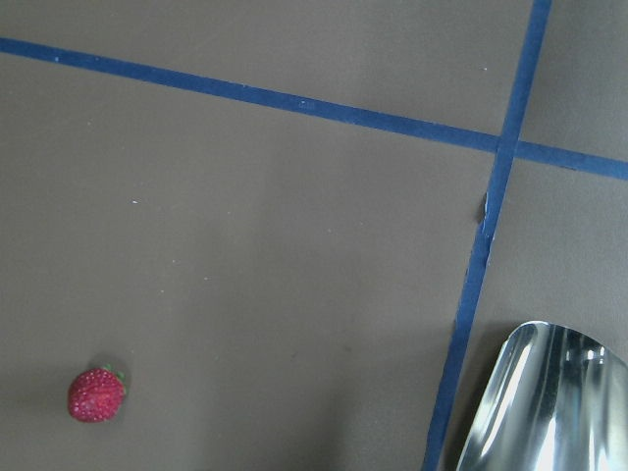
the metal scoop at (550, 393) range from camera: 0.252 m.
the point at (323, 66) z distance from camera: 0.273 m.
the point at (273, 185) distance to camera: 0.277 m.
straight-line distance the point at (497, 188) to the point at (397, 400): 0.137 m.
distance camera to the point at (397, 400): 0.269 m.
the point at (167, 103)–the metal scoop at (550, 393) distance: 0.283 m.
